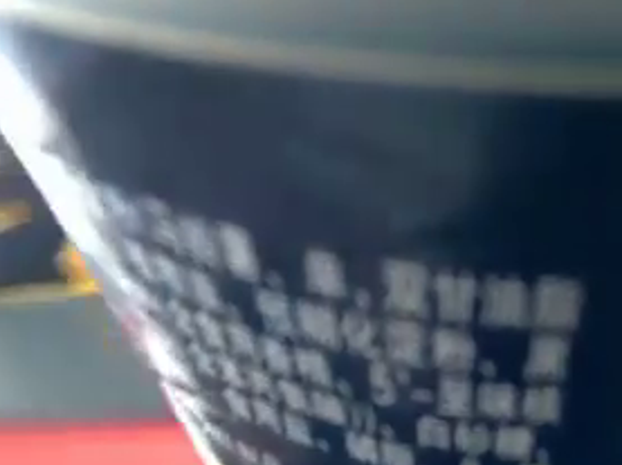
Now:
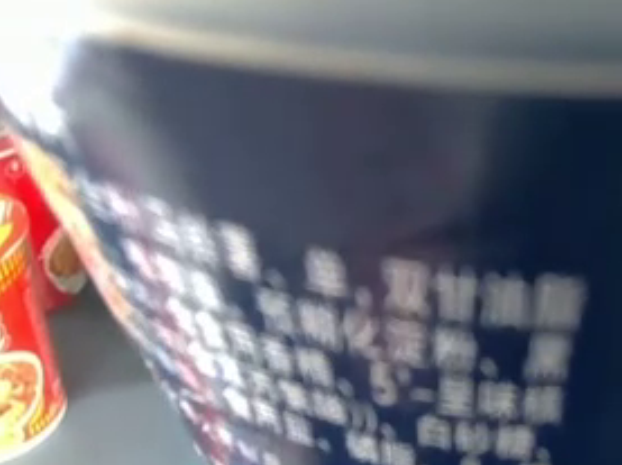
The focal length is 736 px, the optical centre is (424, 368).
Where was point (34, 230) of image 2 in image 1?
hidden
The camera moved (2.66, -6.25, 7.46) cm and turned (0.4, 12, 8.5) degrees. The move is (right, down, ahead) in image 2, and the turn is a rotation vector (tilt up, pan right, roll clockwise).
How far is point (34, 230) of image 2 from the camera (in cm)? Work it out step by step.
In image 1: hidden, so can't triangulate
Estimated depth ~ 40.8 cm
